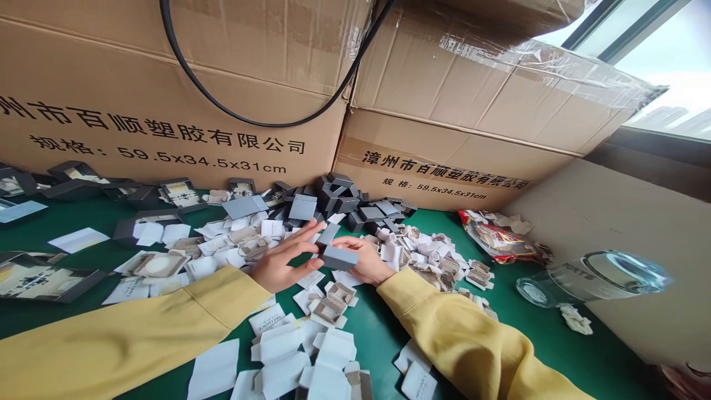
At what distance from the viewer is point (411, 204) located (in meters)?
0.533

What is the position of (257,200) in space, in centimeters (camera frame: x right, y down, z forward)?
(-19.9, -0.2, 36.2)

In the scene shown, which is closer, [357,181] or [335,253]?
[335,253]

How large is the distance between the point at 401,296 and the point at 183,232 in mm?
395

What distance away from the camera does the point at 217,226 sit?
1.063ft

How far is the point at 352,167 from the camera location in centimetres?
43.5

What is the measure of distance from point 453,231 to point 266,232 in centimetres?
50.1

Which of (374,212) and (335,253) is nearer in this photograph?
(335,253)

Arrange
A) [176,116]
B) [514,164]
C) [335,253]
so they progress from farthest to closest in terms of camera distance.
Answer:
[514,164] > [176,116] > [335,253]

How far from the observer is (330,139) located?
0.362 meters

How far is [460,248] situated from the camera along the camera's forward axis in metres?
0.486

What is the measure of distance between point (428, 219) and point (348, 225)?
27.9 centimetres

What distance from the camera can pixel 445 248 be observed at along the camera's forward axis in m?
0.416

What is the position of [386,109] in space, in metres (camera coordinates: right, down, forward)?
(0.056, -0.218, 0.320)

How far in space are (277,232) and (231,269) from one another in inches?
4.07

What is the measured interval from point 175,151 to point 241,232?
0.242 metres

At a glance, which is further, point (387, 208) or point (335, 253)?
point (387, 208)

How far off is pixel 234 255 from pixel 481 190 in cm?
62.4

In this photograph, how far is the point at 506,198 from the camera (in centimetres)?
55.2

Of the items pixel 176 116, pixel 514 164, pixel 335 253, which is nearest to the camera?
pixel 335 253

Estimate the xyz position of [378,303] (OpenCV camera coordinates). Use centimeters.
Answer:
(3.8, 22.1, 28.8)

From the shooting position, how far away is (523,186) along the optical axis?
50.8 cm

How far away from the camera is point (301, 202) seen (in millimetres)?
351
